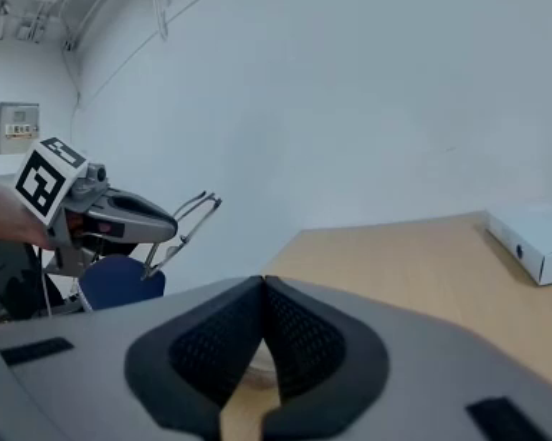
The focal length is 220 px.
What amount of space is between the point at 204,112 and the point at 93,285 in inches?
35.22

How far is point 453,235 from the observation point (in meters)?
0.53

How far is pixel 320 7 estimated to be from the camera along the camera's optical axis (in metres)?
0.60

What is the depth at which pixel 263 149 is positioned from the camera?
900mm

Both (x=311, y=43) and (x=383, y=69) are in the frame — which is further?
(x=311, y=43)

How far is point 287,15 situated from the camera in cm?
65.9

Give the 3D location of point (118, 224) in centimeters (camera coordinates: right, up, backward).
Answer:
(-17.1, -1.1, -20.7)

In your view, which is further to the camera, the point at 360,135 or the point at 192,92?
the point at 192,92

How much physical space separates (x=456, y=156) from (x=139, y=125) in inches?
68.19

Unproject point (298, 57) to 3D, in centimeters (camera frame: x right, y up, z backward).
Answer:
(9.9, 64.4, -70.9)

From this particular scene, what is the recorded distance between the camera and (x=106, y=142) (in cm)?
148.1

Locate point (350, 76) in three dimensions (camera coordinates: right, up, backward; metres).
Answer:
(0.284, 0.516, -0.660)

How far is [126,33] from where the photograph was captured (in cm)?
108.4

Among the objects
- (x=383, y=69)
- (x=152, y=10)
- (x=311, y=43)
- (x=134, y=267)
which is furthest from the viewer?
(x=152, y=10)

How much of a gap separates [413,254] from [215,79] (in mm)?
1082

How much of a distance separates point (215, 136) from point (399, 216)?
0.89 metres

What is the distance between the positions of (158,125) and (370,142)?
47.08 inches

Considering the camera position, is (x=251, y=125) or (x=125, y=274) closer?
(x=125, y=274)

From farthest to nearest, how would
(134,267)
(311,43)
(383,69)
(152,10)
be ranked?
(152,10), (134,267), (311,43), (383,69)

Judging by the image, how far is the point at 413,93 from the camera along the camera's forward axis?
59.1 centimetres

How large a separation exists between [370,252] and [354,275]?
13.0 centimetres

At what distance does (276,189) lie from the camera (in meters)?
0.93

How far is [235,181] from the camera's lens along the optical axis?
1005 mm
